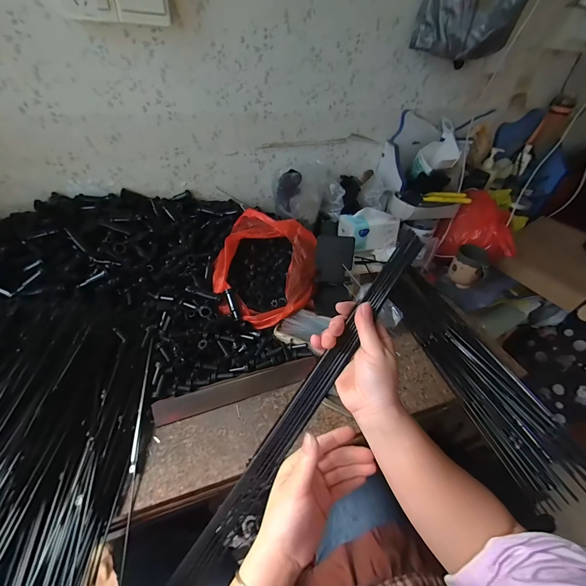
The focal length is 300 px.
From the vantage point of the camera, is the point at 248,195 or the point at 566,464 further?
the point at 248,195

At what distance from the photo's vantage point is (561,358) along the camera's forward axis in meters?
1.09

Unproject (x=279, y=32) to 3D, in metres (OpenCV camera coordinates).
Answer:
(-0.029, -0.560, 0.641)

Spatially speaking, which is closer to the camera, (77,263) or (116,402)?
(116,402)

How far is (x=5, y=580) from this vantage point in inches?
12.43

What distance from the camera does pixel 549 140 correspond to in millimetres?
960

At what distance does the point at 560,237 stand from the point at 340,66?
0.90m

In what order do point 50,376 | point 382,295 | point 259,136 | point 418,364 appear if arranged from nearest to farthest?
point 382,295, point 50,376, point 418,364, point 259,136

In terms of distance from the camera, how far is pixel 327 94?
29.66 inches

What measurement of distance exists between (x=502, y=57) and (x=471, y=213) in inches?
15.03

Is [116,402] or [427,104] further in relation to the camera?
[427,104]

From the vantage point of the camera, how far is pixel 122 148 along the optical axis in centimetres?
68.6

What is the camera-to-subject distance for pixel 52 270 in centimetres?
60.6

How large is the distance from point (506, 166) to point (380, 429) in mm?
1150

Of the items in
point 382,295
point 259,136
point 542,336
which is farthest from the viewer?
point 542,336

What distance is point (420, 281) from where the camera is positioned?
30.93 inches

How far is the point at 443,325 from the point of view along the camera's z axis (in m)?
0.65

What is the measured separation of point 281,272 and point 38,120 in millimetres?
582

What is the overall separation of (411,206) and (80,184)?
835 mm

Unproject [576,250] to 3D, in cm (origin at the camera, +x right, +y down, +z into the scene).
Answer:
(91.6, -13.7, 96.5)

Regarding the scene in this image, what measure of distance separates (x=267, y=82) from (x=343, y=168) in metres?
0.31

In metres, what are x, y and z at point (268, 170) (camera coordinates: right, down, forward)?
(-0.069, -0.342, 0.833)

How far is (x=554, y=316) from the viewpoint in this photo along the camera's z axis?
106.9cm
